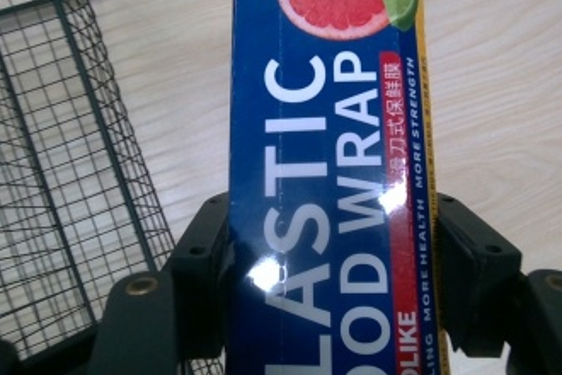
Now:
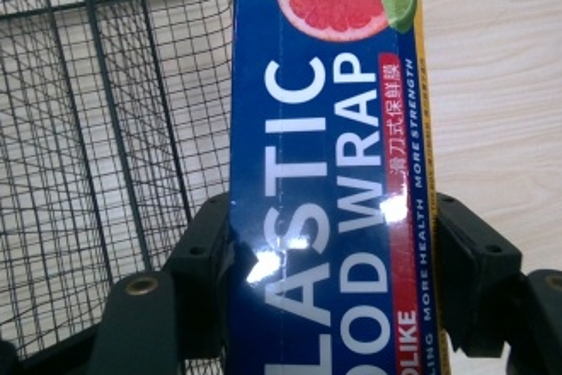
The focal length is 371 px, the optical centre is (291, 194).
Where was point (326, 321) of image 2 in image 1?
moved
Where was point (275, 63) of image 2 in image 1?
moved
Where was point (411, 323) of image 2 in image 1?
moved
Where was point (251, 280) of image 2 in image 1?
moved
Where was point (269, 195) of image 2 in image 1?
moved
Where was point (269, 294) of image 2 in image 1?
moved
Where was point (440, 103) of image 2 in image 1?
hidden
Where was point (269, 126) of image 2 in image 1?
moved
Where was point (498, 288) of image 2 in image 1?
on the gripper
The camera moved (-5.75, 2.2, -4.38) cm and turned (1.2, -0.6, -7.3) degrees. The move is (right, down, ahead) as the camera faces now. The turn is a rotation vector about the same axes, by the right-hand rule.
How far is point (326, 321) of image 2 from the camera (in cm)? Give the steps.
Same point in image 1: it moved, so can't triangulate
Depth by eye: about 7.8 cm
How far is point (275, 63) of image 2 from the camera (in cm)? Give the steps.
Same point in image 1: it moved, so can't triangulate
Depth by eye: about 8.7 cm
